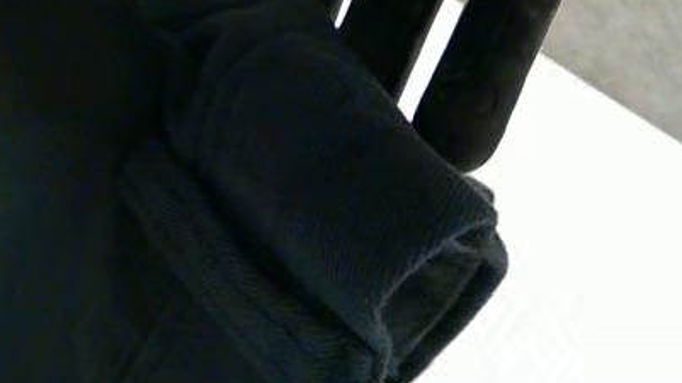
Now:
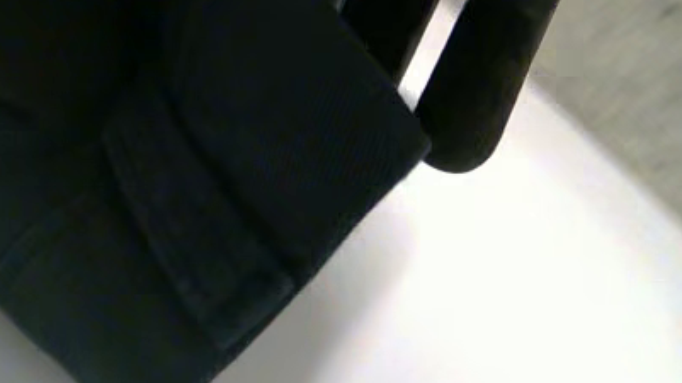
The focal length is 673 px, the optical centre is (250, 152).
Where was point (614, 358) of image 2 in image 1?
out of view
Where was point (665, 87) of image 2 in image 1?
out of view
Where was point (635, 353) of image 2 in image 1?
out of view
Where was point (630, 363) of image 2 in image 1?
out of view
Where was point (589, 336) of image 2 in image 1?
out of view
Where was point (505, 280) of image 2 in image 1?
out of view
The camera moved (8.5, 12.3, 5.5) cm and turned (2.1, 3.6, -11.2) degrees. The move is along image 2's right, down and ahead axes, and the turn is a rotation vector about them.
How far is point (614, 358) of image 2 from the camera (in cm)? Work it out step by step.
Same point in image 1: out of view, so can't triangulate
Estimated depth: about 38.5 cm
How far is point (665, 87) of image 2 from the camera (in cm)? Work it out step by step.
Same point in image 1: out of view, so can't triangulate
Estimated depth: about 50.3 cm
